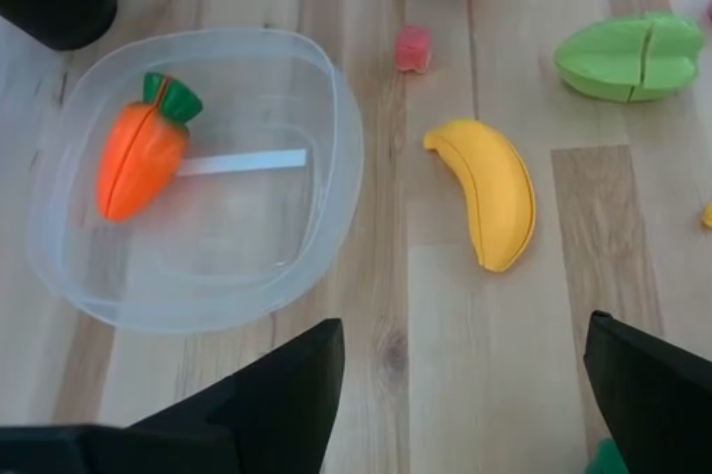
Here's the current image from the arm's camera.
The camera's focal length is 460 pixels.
From the jaws, the orange toy carrot is off to the left as seen in the photo.
The green leaf-shaped toy vegetable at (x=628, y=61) is out of line with the gripper, and to fix that it must be moved in the image to the left.
For the green leaf-shaped toy vegetable versus the orange toy carrot in the camera frame, the vertical direction is up.
